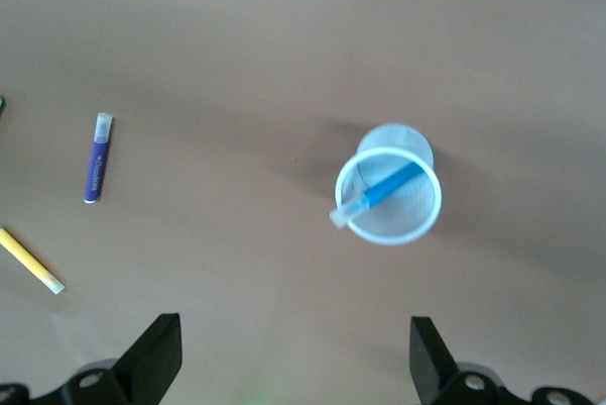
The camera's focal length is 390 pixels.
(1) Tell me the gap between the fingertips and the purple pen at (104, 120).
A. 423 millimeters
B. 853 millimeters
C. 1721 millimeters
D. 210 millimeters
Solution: A
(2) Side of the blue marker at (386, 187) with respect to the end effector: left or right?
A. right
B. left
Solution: A
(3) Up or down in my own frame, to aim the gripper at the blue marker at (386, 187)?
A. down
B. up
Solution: B
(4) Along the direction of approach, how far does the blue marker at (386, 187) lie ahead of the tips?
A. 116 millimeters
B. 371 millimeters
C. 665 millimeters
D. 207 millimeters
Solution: D
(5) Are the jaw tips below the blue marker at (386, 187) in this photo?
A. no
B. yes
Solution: B
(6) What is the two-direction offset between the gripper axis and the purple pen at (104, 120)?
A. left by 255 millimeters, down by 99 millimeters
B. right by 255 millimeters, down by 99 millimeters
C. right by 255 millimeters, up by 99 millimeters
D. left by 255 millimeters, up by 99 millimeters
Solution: D
